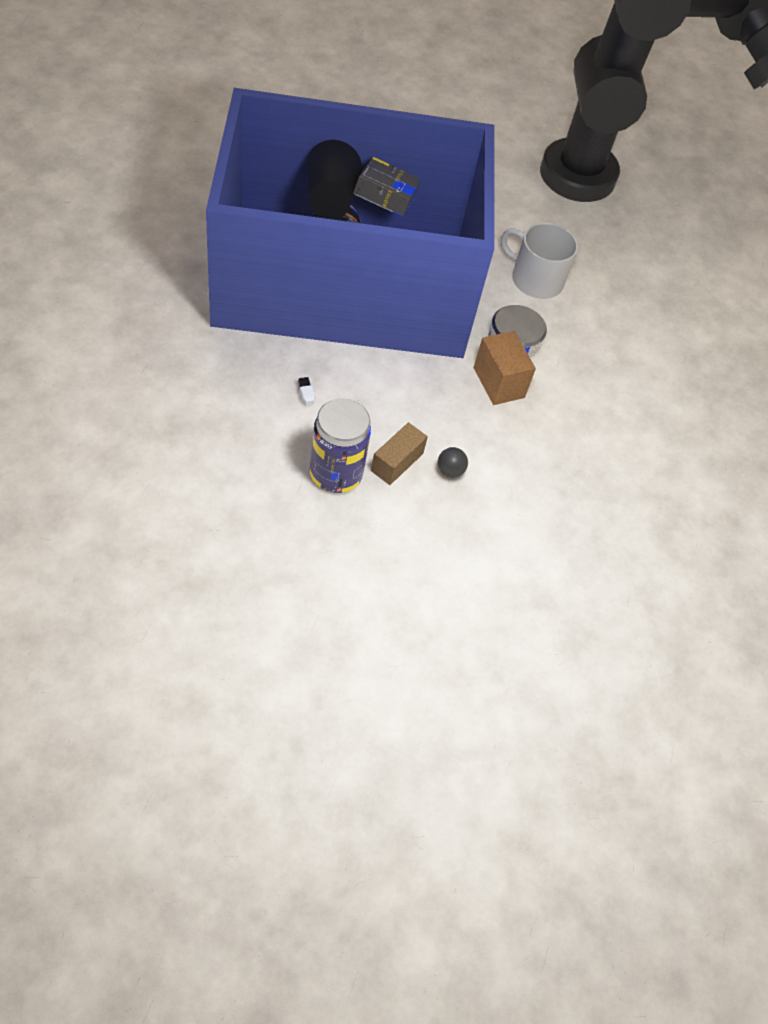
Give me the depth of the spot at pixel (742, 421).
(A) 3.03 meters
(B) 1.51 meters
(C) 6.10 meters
(B) 1.51 meters
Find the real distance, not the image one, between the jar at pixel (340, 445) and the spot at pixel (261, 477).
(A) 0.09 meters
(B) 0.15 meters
(B) 0.15 meters
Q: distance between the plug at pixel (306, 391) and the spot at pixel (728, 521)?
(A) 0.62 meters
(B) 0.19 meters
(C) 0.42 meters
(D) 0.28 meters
(A) 0.62 meters
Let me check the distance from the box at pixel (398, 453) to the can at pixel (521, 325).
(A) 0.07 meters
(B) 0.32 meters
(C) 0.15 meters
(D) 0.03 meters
(B) 0.32 meters
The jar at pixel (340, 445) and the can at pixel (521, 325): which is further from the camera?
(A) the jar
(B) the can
(B) the can
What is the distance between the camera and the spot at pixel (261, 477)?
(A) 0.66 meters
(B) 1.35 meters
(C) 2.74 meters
(B) 1.35 meters
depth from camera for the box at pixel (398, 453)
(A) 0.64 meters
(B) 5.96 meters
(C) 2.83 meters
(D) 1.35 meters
(D) 1.35 meters
